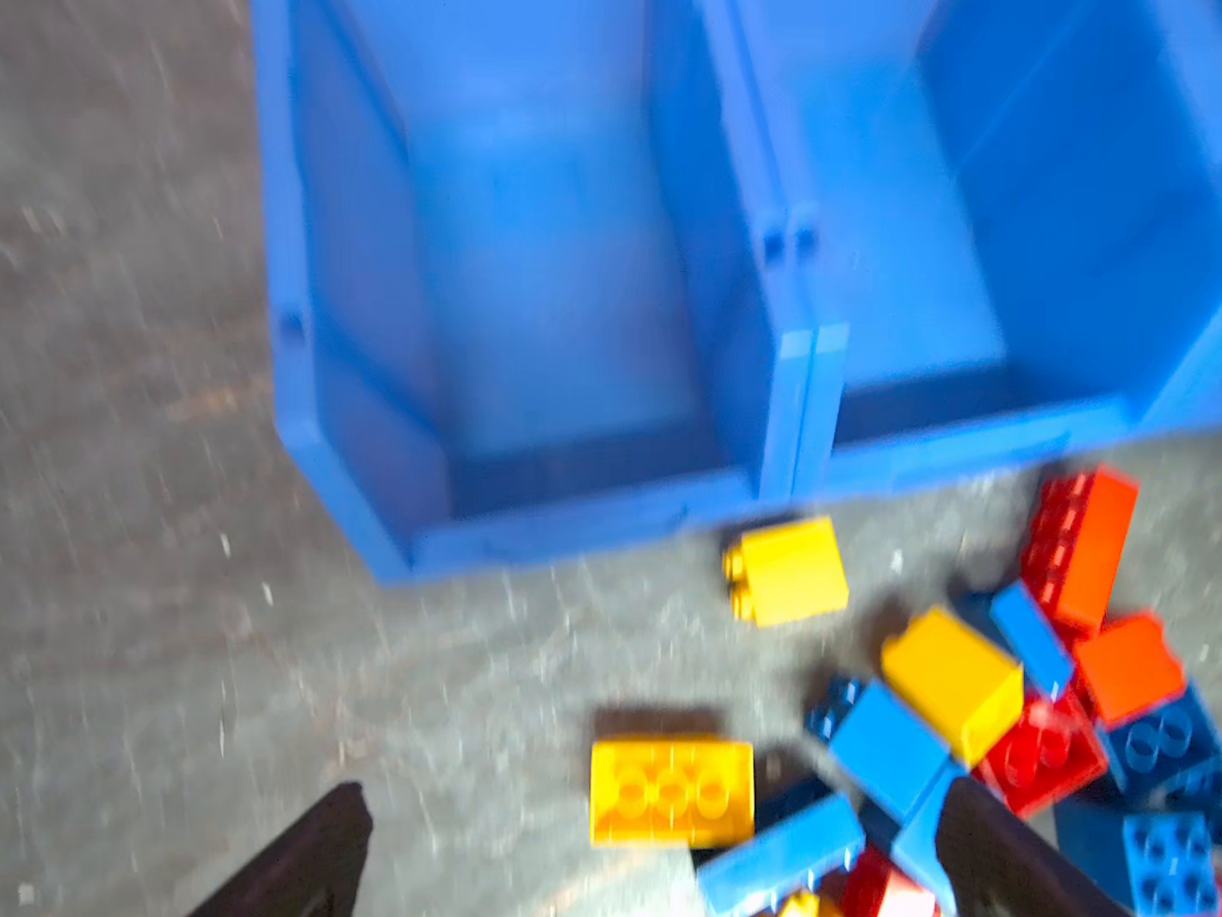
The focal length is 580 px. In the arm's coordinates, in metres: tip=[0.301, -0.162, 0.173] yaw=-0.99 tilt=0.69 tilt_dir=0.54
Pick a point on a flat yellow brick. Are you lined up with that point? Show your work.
Flat yellow brick: pixel (673, 793)
Going straight down, the gripper lands at: (635, 695)
Offset right in the picture: about 0.015 m
Offset up in the picture: about -0.033 m
Picture right, in the arm's axes = (cos(yaw), sin(yaw)) = (cos(-0.99), sin(-0.99)) = (0.549, -0.836)
Picture up, in the arm's axes = (-sin(yaw), cos(yaw)) = (0.836, 0.549)
Move = offset right * picture right + offset up * picture up = 0.015 * (0.549, -0.836) + (-0.033) * (0.836, 0.549) = (-0.019, -0.031) m
Goal = tip + move = (0.301, -0.162) + (-0.019, -0.031) = (0.282, -0.193) m
Distance to move = sqrt((-0.019)^2 + (-0.031)^2) = 0.036 m
Lined up (within 0.02 m)? 0.036 >= 0.02, so no
